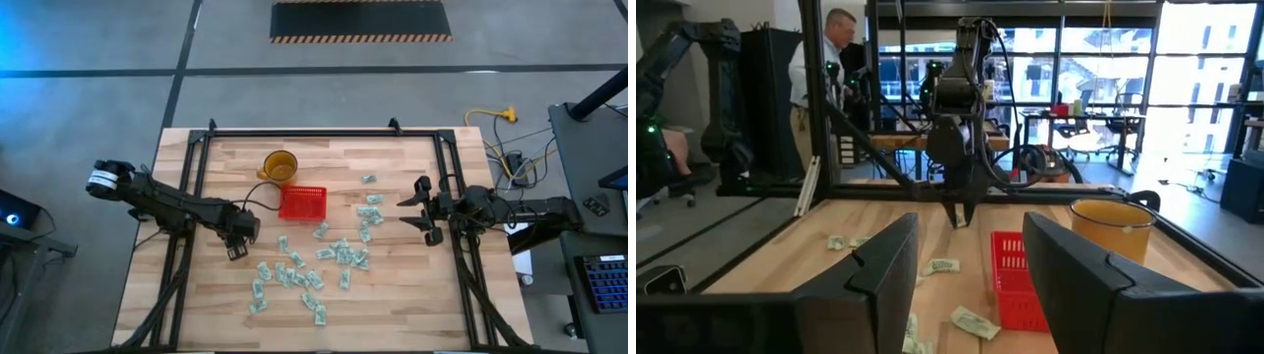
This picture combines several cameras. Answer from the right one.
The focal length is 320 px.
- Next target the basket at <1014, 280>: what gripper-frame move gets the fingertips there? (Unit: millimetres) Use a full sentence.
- The three-part move needed to put the fingertips on the basket at <1014, 280> is 81 millimetres to the right, 236 millimetres down and 267 millimetres forward.
